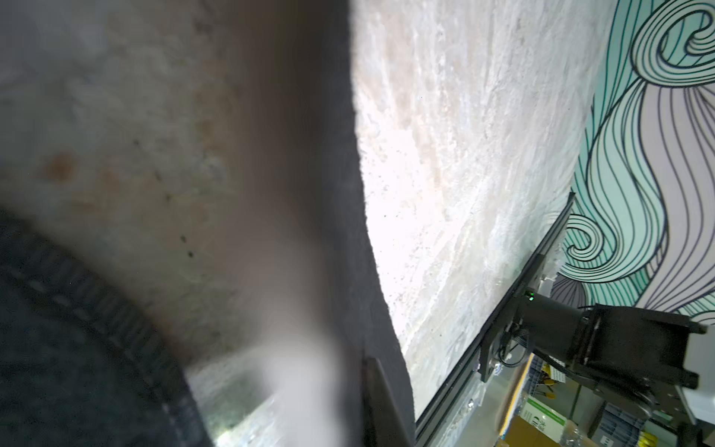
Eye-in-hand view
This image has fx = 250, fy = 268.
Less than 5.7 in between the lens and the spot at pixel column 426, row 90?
yes
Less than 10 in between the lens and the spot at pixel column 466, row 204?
yes
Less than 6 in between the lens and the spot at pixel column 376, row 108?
yes
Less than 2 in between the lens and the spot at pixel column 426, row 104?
no
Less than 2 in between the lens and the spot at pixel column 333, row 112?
no
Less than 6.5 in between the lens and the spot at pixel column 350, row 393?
yes
